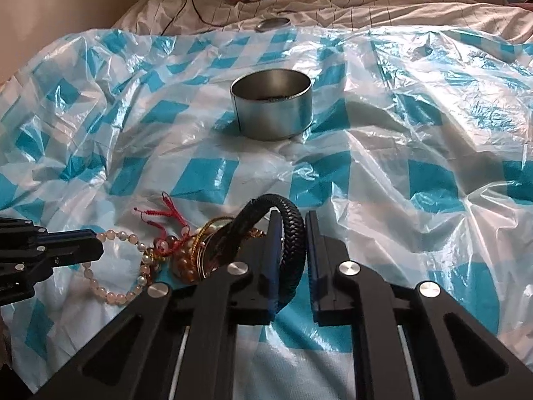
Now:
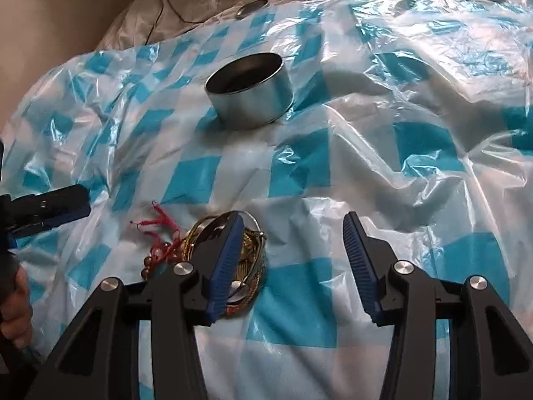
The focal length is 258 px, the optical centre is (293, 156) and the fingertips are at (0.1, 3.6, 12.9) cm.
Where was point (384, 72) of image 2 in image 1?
[402, 111]
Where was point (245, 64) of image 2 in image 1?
[275, 77]
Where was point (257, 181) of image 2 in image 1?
[276, 191]
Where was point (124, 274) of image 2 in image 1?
[120, 261]
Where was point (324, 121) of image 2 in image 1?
[345, 145]
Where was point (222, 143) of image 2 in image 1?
[239, 148]
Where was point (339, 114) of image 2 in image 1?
[359, 142]
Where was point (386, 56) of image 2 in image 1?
[405, 97]
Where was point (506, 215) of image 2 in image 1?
[498, 250]
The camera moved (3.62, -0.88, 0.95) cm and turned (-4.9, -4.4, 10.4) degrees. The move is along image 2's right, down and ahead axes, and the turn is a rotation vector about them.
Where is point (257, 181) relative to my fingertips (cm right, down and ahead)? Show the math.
Match in image 1: (276, 191)
Lens distortion: small
With the camera's turn undone = (276, 191) rotated by (4.9, 4.4, -10.4) degrees = (300, 169)
Shift in x = 300 - 257 = 43 px
Pixels from centre = 300 - 293 = 7 px
Depth = (focal length · move right - pixels from centre · move ahead) / shift = (258 · 3.62 - 7 · 0.95) / 43 = (933.96 - 6.65) / 43 = 927.31 / 43 = 21.6 cm
Right of the camera = (x - centre x) · depth / focal length = (257 - 293) · 21.6 / 258 = -3.0 cm
Down from the camera = (y - centre y) · depth / focal length = (181 - 156) · 21.6 / 258 = 2.1 cm
Offset = (right, down, depth) - fingertips = (-3.0, 2.1, 21.6) - (0.1, 3.6, 12.9) = (-3.1, -1.5, 8.7) cm
If I closed now, would that point be between the fingertips? no
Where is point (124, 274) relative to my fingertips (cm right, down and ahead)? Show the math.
Match in image 1: (120, 261)
Lens distortion: too large to triangulate
Depth by eye ≈ 18.3 cm
Right of the camera ≈ -15.7 cm
Down from the camera ≈ 11.0 cm
Offset = (right, down, depth) - fingertips = (-15.7, 11.0, 18.3) - (0.1, 3.6, 12.9) = (-15.8, 7.4, 5.4) cm
If I closed now, would that point be between the fingertips? no
